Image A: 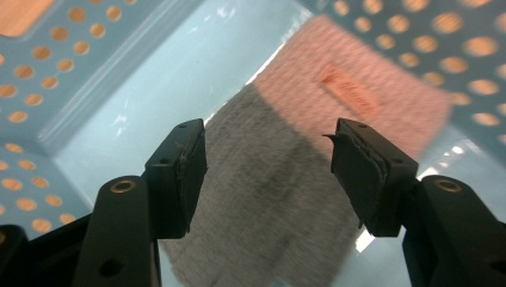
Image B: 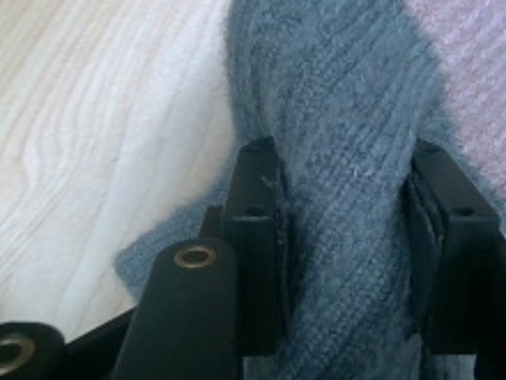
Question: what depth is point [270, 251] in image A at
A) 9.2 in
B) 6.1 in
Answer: B) 6.1 in

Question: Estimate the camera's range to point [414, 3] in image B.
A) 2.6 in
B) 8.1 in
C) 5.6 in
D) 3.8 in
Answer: D) 3.8 in

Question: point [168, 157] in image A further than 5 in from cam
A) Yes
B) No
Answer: B) No

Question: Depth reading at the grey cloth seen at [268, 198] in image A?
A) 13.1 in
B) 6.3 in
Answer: B) 6.3 in

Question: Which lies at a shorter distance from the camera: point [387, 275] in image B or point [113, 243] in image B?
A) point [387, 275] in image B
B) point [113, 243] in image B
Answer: A) point [387, 275] in image B

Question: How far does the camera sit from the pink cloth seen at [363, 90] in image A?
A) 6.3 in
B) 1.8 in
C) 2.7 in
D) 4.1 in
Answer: A) 6.3 in

